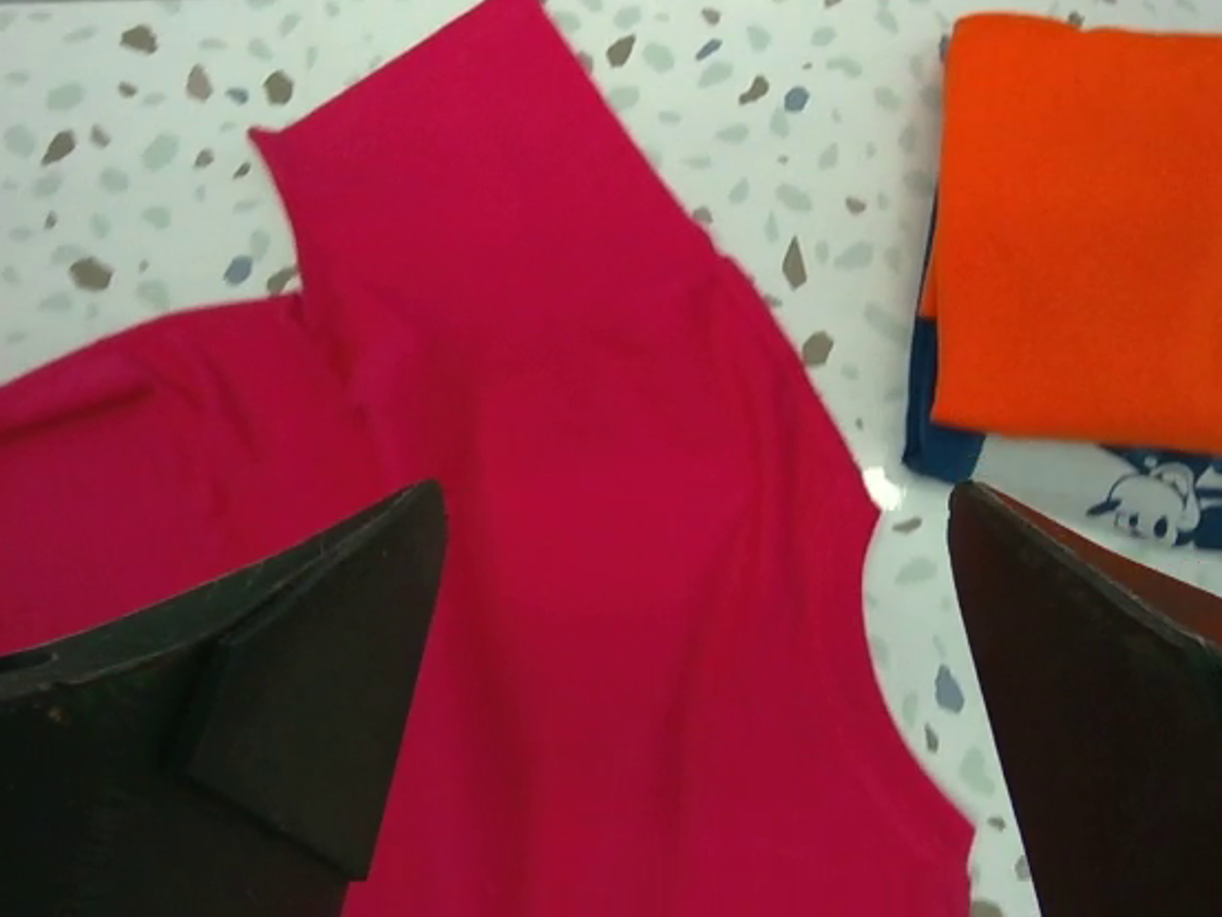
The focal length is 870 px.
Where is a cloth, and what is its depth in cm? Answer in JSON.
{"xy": [1154, 193], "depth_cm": 38.5}
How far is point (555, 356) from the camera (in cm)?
42.1
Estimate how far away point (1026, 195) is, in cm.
39.2
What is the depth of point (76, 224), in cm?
42.4
